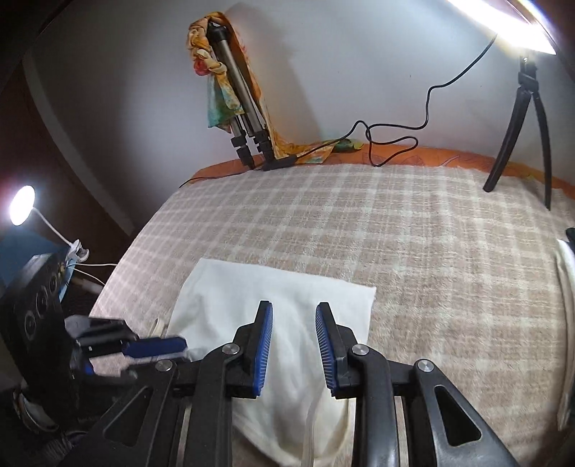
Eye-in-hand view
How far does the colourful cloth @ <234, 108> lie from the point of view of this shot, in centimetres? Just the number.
30.7
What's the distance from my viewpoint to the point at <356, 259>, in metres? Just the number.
0.205
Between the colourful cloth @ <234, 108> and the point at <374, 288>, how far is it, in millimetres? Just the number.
339
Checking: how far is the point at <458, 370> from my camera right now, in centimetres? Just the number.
10.7
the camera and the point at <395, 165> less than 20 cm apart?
no
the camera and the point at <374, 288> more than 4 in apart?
yes
